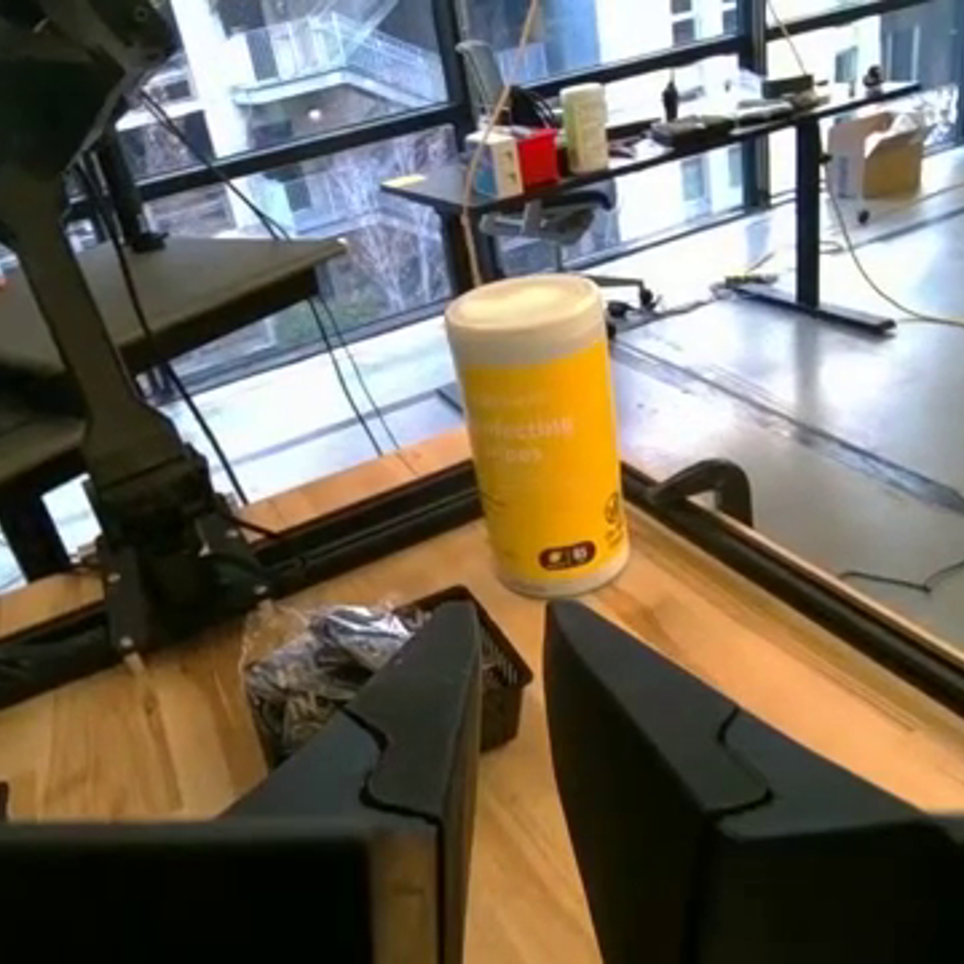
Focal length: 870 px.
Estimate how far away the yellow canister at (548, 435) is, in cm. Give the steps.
Actual size ≈ 9.7 cm
Edges: (472, 443), (614, 429)
Apparent size = √((614 - 472)² + (443 - 429)²) = 143 px
Depth = focal length · actual size / apparent size = 870 · 9.7 / 143 = 59.0 cm
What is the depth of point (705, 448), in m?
2.535
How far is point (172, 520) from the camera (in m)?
0.657
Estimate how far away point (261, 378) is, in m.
3.730
